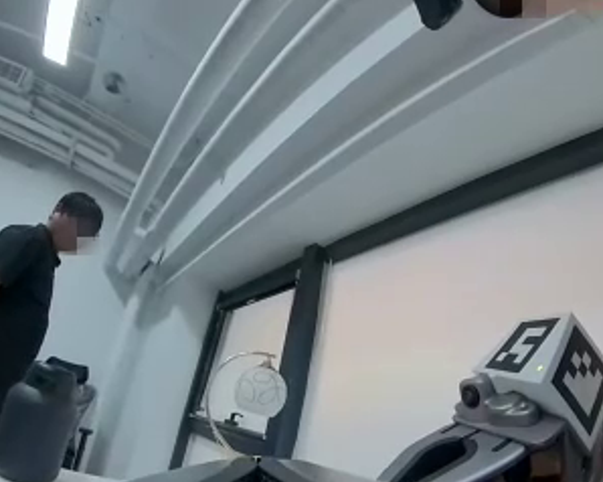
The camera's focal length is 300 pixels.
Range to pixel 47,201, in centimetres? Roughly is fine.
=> Its depth is about 238 centimetres.
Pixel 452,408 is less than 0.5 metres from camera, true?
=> No.
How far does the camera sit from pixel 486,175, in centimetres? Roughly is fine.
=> Depth: 96 centimetres.
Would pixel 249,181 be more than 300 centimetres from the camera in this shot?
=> No.
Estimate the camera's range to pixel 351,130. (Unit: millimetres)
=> Close to 1185 millimetres.
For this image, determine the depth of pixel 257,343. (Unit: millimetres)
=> About 1547 millimetres.
